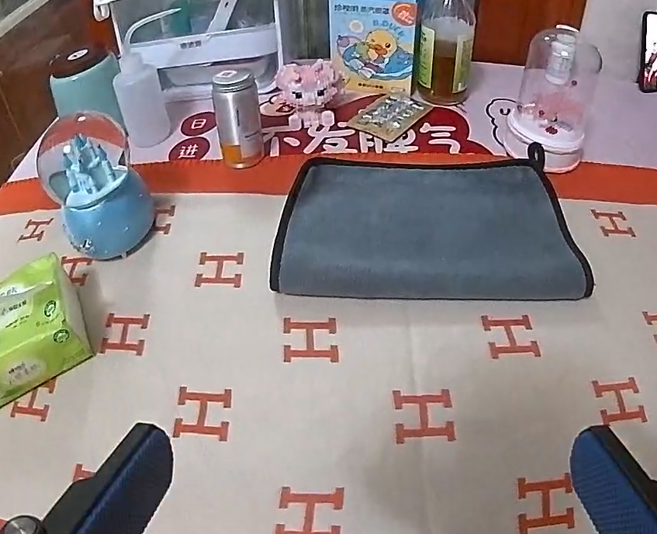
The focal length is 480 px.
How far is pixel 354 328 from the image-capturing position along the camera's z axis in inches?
15.87

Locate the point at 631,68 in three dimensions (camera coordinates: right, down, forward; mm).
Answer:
(571, -395, 728)

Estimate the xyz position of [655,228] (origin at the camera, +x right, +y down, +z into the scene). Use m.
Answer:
(0.388, -0.052, 0.472)

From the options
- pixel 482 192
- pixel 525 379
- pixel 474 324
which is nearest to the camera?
pixel 525 379

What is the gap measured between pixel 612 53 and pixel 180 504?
94.9 cm

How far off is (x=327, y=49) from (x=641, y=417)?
75.5cm

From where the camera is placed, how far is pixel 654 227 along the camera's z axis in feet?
1.554

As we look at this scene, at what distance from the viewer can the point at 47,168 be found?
0.393 m

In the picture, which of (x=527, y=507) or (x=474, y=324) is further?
(x=474, y=324)

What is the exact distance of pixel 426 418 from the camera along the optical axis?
0.346 meters

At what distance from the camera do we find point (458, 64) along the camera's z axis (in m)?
0.593

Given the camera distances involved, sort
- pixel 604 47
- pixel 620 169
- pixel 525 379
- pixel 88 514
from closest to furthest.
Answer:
pixel 88 514 < pixel 525 379 < pixel 620 169 < pixel 604 47

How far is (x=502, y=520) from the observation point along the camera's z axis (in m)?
0.288

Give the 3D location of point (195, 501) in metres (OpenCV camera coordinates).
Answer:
(-0.101, 0.169, 0.310)

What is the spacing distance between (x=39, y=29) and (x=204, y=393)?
3.406 feet

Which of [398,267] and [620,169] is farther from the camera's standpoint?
[620,169]

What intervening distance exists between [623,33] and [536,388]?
725 millimetres

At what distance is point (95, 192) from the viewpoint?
0.428 meters

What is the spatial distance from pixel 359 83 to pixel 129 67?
32.7cm

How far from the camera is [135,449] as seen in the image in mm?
96

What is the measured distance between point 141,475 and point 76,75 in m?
0.609

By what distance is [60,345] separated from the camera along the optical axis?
35.9cm

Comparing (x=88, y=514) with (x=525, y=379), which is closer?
(x=88, y=514)
